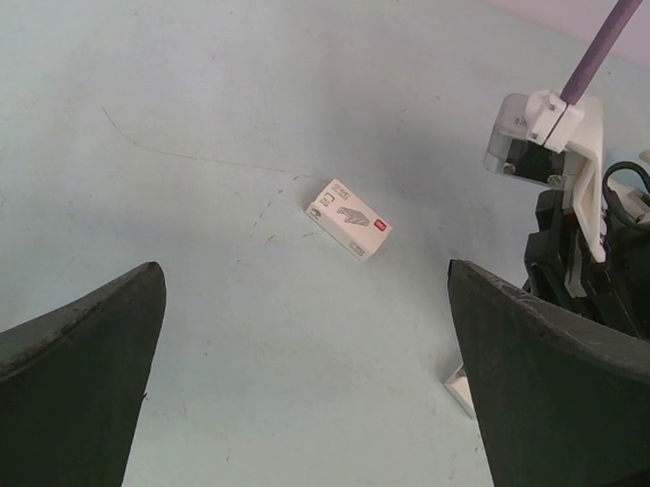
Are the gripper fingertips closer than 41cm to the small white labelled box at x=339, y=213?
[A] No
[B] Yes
B

